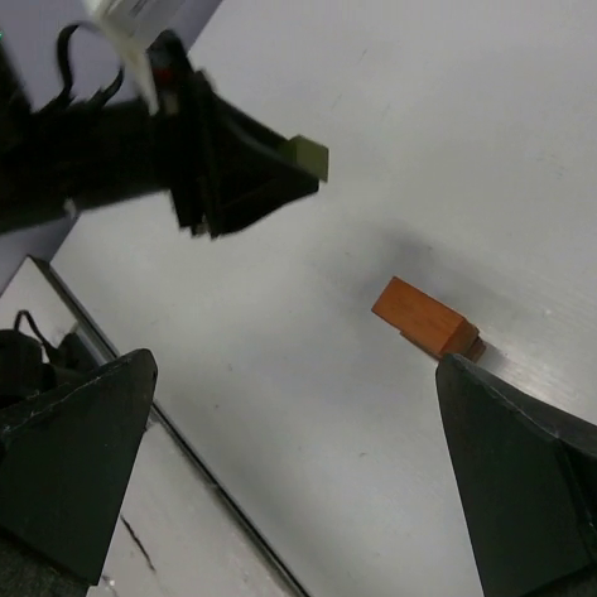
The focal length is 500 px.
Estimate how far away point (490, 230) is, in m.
0.398
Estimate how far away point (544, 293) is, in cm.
36.2
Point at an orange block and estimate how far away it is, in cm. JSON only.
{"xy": [441, 331], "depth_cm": 31.7}
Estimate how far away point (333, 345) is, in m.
0.438
